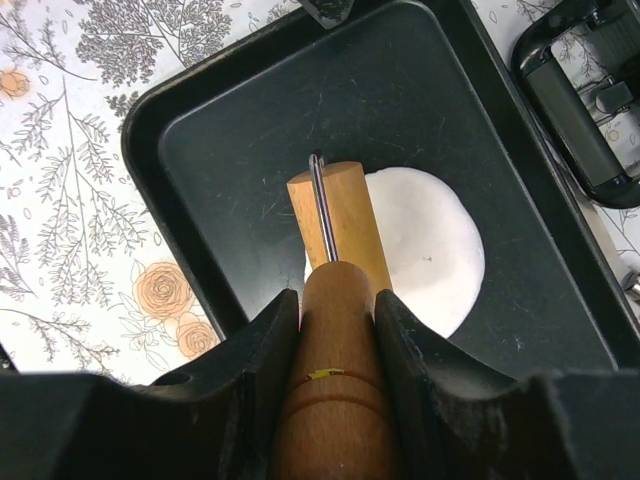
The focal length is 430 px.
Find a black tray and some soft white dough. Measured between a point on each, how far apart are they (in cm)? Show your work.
Black tray: at (383, 90), depth ≈ 29.8 cm
Soft white dough: at (427, 227), depth ≈ 28.3 cm
Difference in the image plane ≈ 9.9 cm
Depth difference = 29.8 − 28.3 = 1.5 cm
Straight-line distance = √(difference in the image plane² + depth difference²) = √(9.9² + 1.5²) = 10.0 cm
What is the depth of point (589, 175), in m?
0.286
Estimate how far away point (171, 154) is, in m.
0.295
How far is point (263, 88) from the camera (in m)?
0.295
